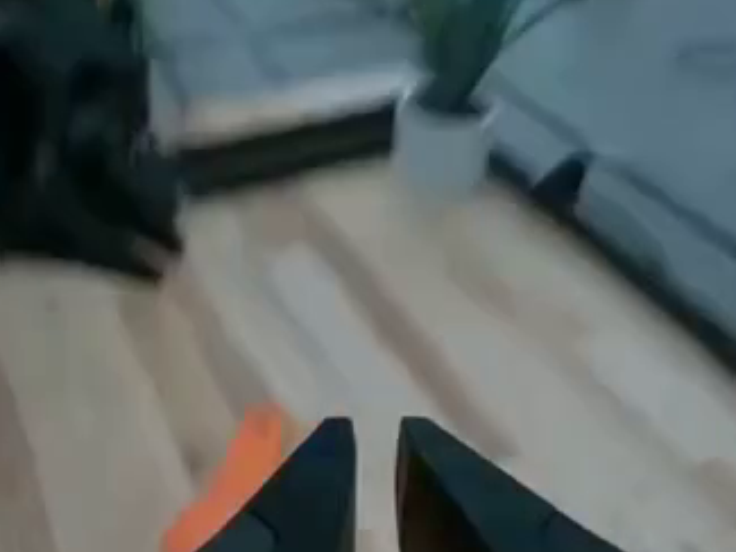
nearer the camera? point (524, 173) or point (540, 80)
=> point (524, 173)
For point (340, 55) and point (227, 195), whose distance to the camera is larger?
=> point (340, 55)
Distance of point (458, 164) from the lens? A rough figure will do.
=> about 720 mm
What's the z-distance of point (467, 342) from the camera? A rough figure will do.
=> about 579 mm
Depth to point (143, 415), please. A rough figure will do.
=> about 495 mm
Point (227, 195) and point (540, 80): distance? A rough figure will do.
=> about 2562 mm
